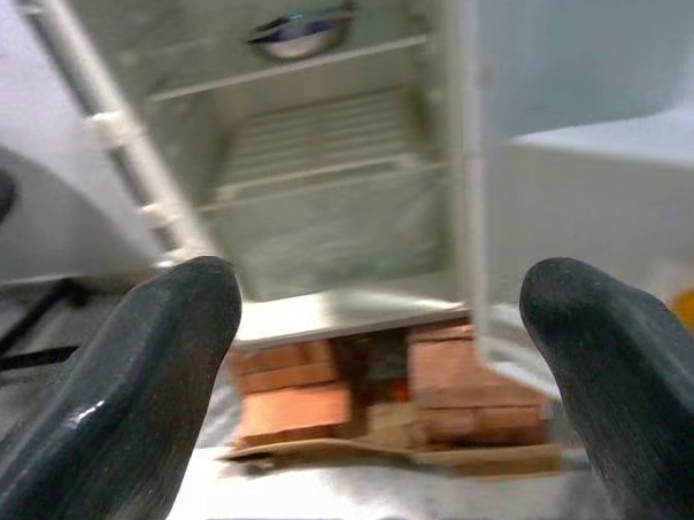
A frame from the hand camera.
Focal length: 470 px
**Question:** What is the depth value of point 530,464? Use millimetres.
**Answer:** 789 mm

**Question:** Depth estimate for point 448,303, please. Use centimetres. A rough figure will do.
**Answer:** 79 cm

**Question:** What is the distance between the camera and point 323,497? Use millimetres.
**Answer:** 827 mm

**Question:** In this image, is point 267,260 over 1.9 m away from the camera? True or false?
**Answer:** False

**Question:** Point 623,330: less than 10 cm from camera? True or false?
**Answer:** True

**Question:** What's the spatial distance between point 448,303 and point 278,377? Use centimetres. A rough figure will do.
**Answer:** 36 cm

